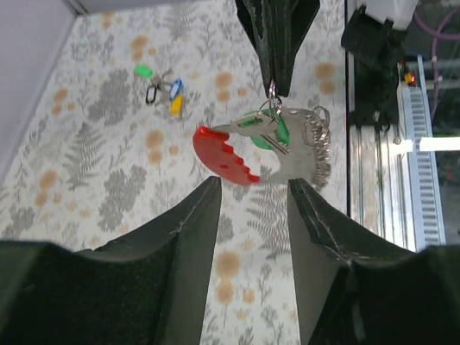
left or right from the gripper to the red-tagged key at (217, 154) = left
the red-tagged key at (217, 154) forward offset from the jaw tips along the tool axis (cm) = 5.2
